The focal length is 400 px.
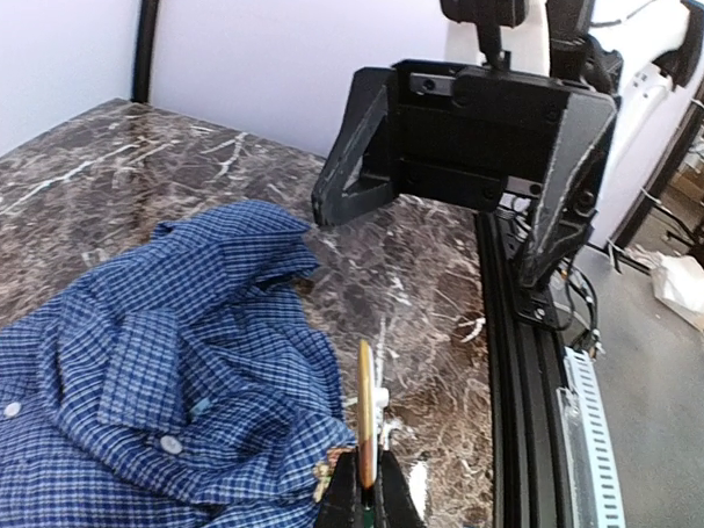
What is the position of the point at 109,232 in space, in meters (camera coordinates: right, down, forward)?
(-0.261, -0.033, 0.374)

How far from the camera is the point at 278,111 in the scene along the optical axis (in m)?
0.676

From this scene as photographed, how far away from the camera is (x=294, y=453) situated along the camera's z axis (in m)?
0.179

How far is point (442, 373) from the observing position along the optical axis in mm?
365

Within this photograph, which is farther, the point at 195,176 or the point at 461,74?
the point at 195,176

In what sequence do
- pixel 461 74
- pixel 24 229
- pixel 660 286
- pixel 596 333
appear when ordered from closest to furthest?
pixel 461 74
pixel 24 229
pixel 596 333
pixel 660 286

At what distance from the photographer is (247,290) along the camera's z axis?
13.03 inches

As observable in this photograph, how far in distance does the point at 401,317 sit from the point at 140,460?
296mm

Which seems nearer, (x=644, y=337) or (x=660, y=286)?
(x=644, y=337)

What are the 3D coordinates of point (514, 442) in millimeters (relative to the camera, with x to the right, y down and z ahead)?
(151, 166, 324)

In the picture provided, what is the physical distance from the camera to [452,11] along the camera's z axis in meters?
0.137

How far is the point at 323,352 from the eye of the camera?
0.314m

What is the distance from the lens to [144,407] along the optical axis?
192 millimetres

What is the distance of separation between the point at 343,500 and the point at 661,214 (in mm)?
5143

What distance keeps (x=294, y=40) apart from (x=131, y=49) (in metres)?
0.334

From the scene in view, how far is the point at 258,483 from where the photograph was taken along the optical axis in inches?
6.67

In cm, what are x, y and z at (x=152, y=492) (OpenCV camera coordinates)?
(-9.8, 11.3, 15.8)

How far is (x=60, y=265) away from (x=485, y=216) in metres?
0.611

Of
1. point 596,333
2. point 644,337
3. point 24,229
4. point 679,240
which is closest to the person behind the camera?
point 24,229

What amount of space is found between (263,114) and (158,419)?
0.611 meters

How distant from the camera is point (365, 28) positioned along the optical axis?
56.4 centimetres

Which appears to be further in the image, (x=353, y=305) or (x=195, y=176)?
(x=195, y=176)

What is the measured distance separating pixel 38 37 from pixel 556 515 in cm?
85.2
